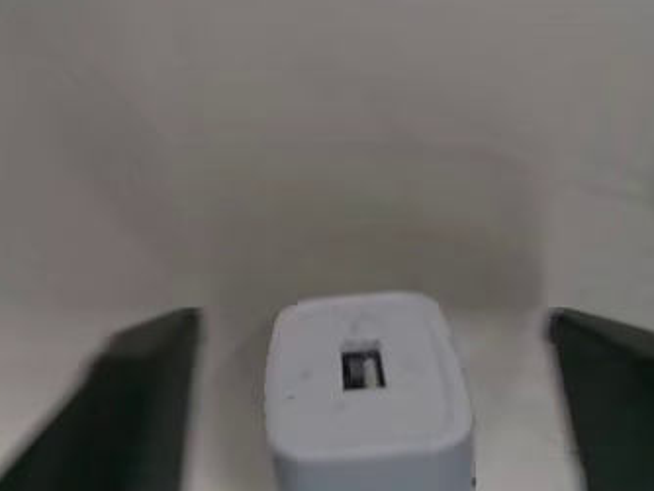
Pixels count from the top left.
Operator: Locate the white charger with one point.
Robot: (369,468)
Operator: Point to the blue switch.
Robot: Can't see any blue switch.
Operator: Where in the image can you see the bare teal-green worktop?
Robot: Not in this picture.
